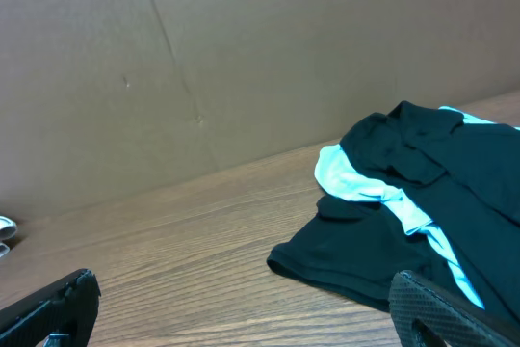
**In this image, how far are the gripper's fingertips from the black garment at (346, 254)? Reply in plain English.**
26.5 centimeters away.

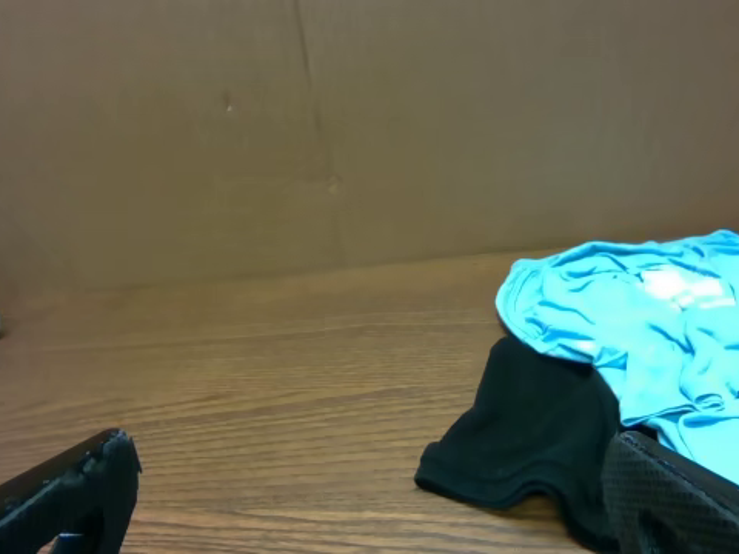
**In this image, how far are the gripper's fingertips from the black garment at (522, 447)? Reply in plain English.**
26.7 centimeters away.

